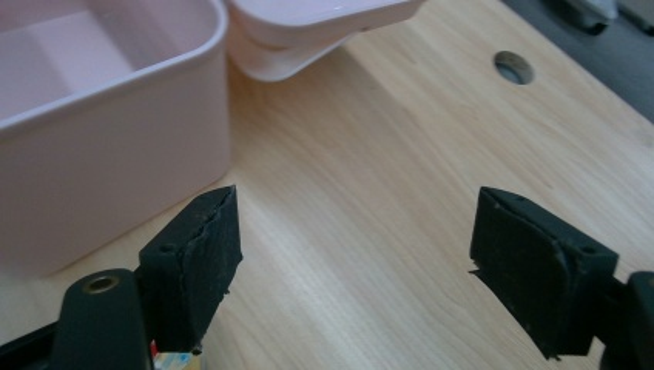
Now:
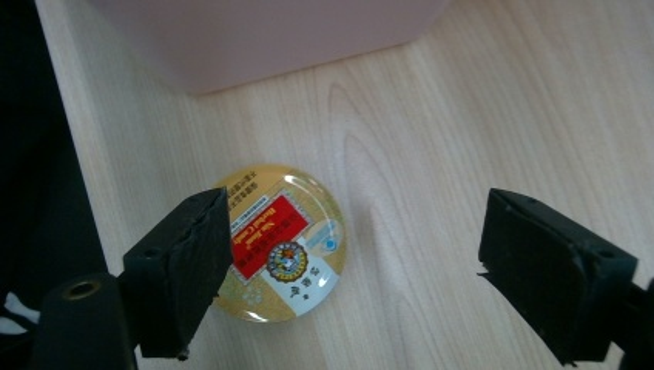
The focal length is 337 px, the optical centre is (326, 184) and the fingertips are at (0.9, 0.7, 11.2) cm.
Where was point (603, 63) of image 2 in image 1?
[365, 148]
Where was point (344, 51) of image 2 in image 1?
[174, 195]
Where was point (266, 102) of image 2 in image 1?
[114, 259]
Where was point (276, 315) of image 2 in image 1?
out of view
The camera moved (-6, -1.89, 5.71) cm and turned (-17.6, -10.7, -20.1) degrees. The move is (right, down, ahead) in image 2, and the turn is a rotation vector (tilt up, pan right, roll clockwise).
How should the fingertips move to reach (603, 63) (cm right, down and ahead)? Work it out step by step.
Match in image 1: (365, 148)
Lens distortion: small
Corrected for the turn = (365, 148) rotated by (17.6, 10.7, 20.1) degrees = (467, 64)
Parallax in x = 467 - 603 = -136 px
Pixels from centre = 467 - 326 = 141 px
Depth = (focal length * move right - pixels from centre * move ahead) / parallax = (337 * (-6) - 141 * 5.71) / (-136) = (-2022 - 805.11) / (-136) = -2827.11 / (-136) = 20.8 cm
Right of the camera ~ 17.4 cm
Down from the camera ~ -7.5 cm
From the fingertips = (right, down, depth) - fingertips = (17.4, -7.5, 20.8) - (0.9, 0.7, 11.2) = (16.5, -8.2, 9.6) cm
Between the fingers? no
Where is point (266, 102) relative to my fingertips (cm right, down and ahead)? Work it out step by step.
Match in image 1: (114, 259)
Lens distortion: small
Corrected for the turn = (114, 259) rotated by (17.6, 10.7, 20.1) degrees = (197, 93)
Parallax in x = 197 - 266 = -69 px
Pixels from centre = 197 - 326 = -129 px
Depth = (focal length * move right - pixels from centre * move ahead) / parallax = (337 * (-6) - (-129) * 5.71) / (-69) = (-2022 - (-736.59)) / (-69) = -1285.41 / (-69) = 18.6 cm
Right of the camera = (x - centre x) * depth / focal length = (266 - 326) * 18.6 / 337 = -3.3 cm
Down from the camera = (y - centre y) * depth / focal length = (102 - 184) * 18.6 / 337 = -4.5 cm
From the fingertips = (right, down, depth) - fingertips = (-3.3, -4.5, 18.6) - (0.9, 0.7, 11.2) = (-4.2, -5.2, 7.4) cm
Between the fingers? no
